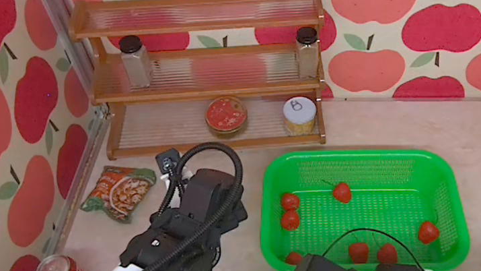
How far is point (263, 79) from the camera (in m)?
1.205
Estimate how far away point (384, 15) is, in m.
1.095
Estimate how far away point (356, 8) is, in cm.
107.8
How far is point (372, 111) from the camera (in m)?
1.217
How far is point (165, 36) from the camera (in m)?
1.132
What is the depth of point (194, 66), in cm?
118.9
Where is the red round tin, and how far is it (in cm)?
(225, 117), 114.0 cm
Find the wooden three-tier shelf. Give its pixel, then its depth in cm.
(206, 71), 118.4 cm
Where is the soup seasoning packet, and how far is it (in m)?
(120, 191), 1.042 m
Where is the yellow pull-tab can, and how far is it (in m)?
(300, 113), 1.125 m
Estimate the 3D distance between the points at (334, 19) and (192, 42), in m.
0.333
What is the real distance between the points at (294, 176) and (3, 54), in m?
0.578
